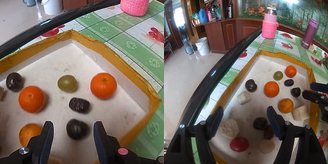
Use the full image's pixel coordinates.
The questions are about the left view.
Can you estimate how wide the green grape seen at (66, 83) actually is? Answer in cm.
Around 2.7 cm across.
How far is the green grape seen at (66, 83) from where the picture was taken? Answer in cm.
It's about 18.0 cm away.
